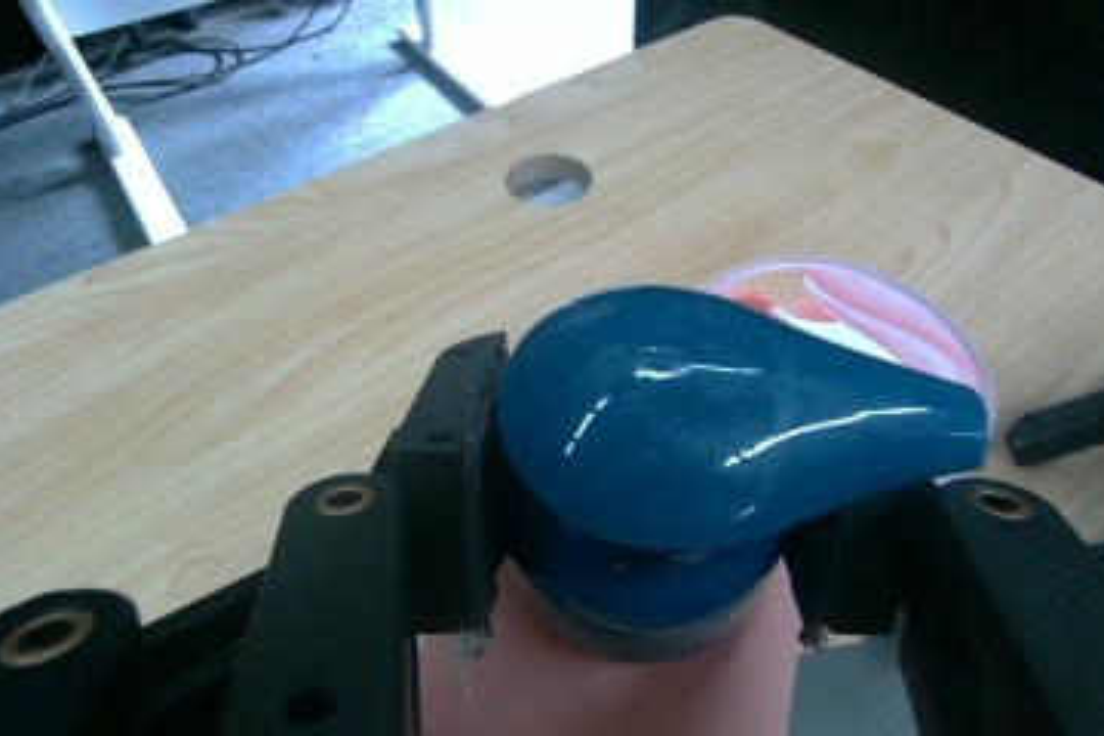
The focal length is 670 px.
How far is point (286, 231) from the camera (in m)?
0.355
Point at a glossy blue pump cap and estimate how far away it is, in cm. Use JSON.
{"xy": [697, 424], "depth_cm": 7.2}
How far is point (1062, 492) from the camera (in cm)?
26.0
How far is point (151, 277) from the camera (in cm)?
33.3
